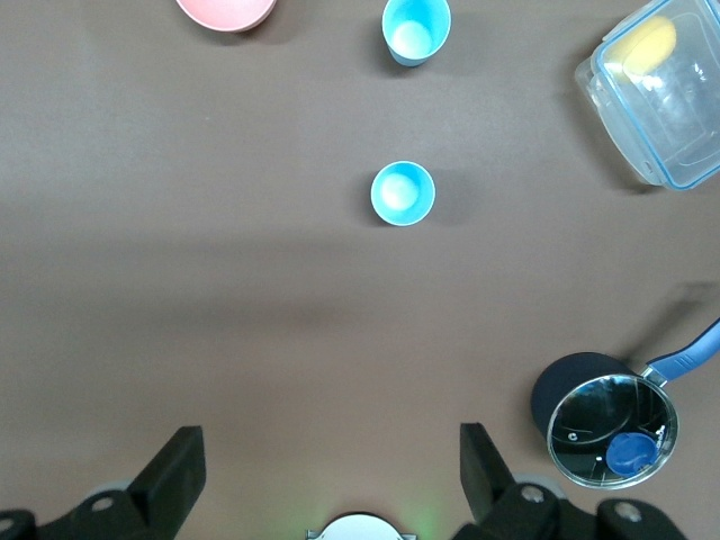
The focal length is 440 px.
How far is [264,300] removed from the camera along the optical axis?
0.644 meters

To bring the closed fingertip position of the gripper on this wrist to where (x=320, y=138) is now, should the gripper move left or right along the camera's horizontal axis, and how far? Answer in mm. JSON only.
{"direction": "left", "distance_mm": 47}

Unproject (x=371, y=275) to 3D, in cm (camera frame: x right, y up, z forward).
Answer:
(1.3, -0.5, 62.9)

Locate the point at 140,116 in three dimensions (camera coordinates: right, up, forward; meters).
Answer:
(-0.306, 0.213, 0.593)

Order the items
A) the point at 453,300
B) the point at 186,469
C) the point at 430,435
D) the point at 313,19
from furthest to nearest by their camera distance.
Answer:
1. the point at 430,435
2. the point at 453,300
3. the point at 313,19
4. the point at 186,469

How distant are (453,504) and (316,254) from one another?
46.8cm

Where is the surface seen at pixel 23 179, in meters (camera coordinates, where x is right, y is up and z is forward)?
(-0.488, 0.133, 0.619)

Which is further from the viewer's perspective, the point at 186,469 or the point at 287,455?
the point at 287,455

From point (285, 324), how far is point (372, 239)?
0.602 feet

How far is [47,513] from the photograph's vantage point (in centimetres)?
74.6

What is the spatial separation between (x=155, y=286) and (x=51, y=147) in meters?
0.239

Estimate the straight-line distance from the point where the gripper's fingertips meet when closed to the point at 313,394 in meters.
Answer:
0.531

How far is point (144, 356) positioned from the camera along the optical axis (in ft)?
2.209

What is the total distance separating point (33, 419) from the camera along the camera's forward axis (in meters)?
0.707

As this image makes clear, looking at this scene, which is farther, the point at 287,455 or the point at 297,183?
the point at 287,455

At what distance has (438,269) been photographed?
624mm

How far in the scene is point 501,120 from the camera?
0.576m

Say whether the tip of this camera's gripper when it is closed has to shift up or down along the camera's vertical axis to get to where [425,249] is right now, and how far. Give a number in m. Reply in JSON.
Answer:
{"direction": "up", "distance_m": 0.092}

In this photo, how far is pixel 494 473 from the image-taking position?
0.116 meters

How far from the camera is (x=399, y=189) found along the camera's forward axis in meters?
0.583

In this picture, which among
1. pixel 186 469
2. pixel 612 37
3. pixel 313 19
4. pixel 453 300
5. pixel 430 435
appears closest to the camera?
pixel 186 469

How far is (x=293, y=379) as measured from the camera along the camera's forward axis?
2.199 feet

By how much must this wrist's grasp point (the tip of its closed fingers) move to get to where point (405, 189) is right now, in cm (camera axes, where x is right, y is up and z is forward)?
(6.8, 17.0, 41.9)

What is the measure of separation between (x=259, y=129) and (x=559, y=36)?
0.408 m

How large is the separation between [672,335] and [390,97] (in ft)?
1.738

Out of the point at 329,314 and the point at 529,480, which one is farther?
the point at 529,480

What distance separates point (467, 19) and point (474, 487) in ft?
1.897
